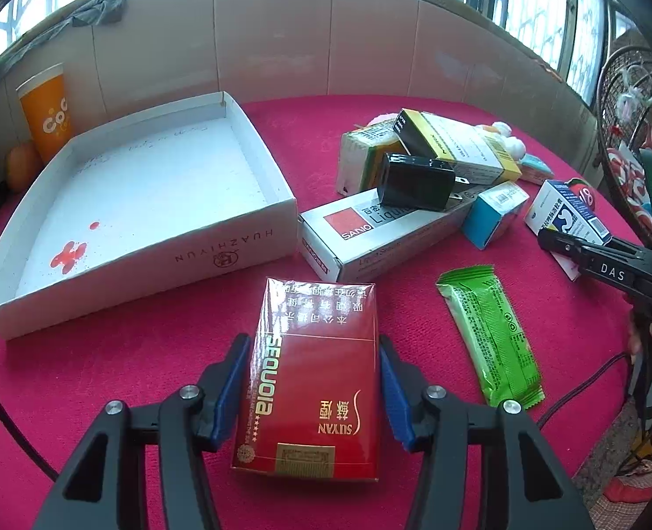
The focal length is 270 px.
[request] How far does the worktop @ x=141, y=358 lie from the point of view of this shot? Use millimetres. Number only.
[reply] 111
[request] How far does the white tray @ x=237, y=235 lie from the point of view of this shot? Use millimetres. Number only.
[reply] 135
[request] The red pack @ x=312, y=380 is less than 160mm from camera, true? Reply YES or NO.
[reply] YES
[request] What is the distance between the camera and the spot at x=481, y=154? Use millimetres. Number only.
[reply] 184
